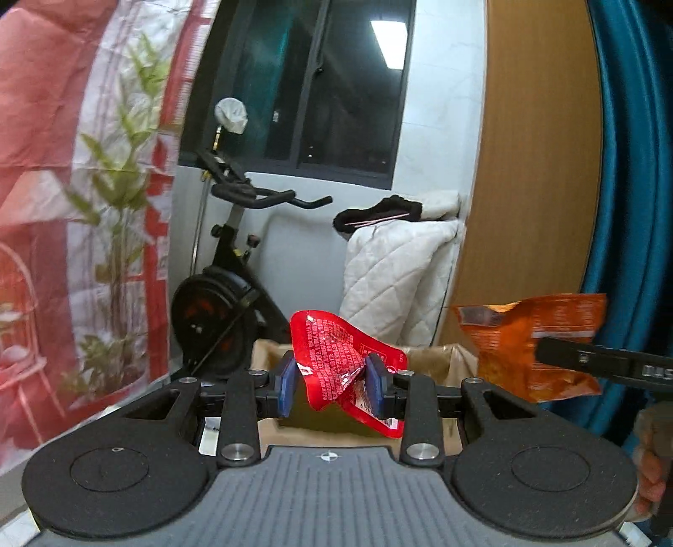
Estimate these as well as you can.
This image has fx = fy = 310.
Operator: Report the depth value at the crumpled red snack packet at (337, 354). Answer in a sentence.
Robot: Looking through the camera, the crumpled red snack packet at (337, 354) is about 14.0 cm away.
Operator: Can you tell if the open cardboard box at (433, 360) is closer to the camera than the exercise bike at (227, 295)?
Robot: yes
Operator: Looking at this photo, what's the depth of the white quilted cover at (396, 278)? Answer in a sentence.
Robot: Looking through the camera, the white quilted cover at (396, 278) is about 81.7 cm away.
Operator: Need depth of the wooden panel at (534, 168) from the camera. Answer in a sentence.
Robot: The camera's distance to the wooden panel at (534, 168) comes out to 55.0 cm.
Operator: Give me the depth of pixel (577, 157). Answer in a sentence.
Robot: Seen from the camera, pixel (577, 157) lies at a depth of 50.6 cm.
